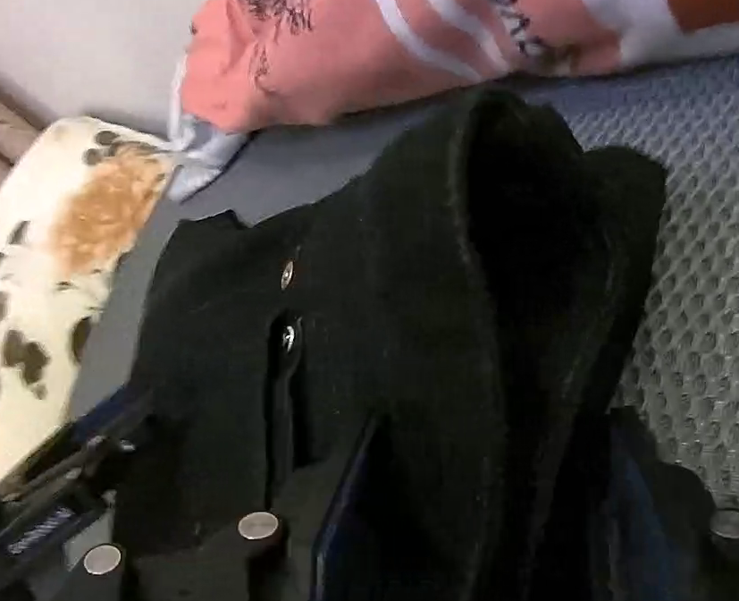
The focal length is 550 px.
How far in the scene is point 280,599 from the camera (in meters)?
0.073

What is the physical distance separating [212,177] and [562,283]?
1.389 ft

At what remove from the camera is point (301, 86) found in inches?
11.02

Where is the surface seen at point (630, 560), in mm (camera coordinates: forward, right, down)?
(80, 42, 46)

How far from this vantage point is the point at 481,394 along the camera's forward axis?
9.6cm

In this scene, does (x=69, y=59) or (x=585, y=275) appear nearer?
(x=585, y=275)

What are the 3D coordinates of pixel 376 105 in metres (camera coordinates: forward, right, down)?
(0.290, 0.001, -0.105)

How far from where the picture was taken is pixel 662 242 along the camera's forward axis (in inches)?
5.69

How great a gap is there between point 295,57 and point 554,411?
0.755 feet

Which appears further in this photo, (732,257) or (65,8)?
(65,8)

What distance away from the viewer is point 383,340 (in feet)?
0.402

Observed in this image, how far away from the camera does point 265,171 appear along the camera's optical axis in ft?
1.291

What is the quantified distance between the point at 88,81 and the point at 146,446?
0.693 meters

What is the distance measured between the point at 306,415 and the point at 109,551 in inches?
3.19

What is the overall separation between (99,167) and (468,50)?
0.631m

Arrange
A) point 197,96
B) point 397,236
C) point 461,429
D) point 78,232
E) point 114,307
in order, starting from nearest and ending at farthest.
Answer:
point 461,429 → point 397,236 → point 197,96 → point 114,307 → point 78,232

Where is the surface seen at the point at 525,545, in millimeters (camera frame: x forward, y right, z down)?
(90, 26, 44)

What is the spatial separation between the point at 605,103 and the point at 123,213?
1.967ft

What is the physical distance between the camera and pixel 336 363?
14.4cm

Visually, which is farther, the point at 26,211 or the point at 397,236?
the point at 26,211

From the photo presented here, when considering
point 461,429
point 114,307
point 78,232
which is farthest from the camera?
point 78,232

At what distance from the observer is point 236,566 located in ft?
0.245

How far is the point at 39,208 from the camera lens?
0.661m
